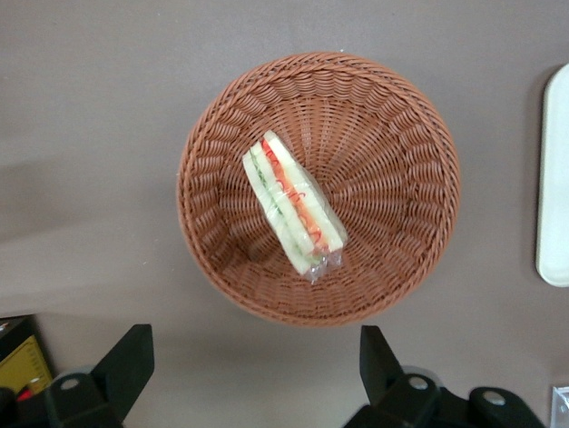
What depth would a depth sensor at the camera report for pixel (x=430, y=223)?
38.1 cm

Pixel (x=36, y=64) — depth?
38.2 cm

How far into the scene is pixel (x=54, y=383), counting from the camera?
10.4 cm

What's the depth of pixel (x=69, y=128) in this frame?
40.0 cm

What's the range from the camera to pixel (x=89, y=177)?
41.6 cm

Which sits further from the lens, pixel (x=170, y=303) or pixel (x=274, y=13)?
pixel (x=170, y=303)

